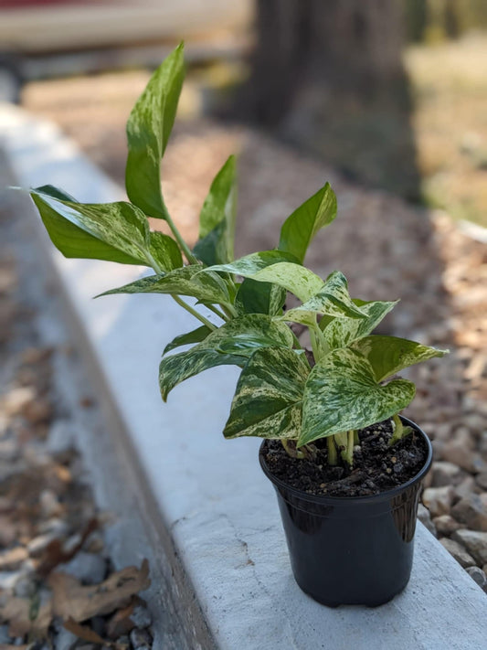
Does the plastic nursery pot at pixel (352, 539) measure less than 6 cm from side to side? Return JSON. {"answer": false}
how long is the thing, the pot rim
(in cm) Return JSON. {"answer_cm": 8.6}
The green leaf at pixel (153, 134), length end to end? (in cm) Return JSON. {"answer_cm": 10.1}
